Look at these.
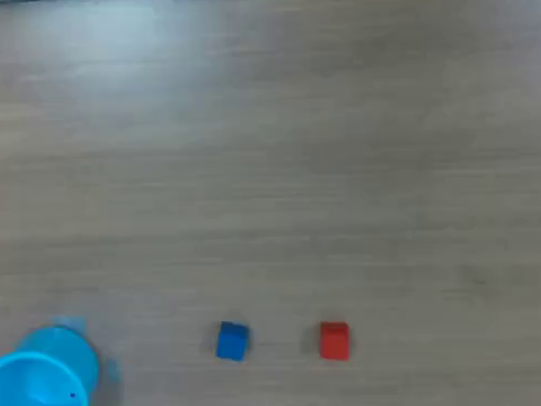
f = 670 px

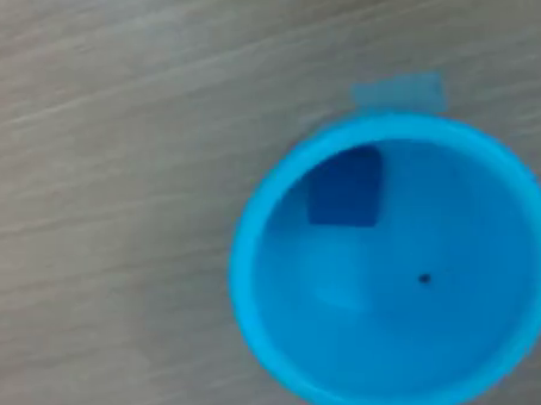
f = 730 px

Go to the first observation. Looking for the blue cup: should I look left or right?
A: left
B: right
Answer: A: left
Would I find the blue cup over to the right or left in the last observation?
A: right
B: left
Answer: A: right
